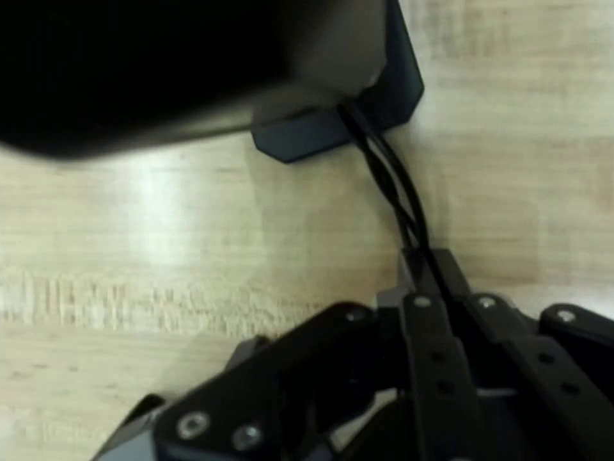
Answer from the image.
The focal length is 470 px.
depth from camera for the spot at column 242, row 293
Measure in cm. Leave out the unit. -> 19.5
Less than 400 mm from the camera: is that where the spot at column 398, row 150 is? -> Yes.
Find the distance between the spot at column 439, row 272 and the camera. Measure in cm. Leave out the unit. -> 14.6
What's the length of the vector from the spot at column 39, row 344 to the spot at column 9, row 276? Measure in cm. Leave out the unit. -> 3.3
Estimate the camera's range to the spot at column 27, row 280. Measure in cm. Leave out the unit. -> 21.4
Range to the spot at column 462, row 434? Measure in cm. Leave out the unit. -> 7.1
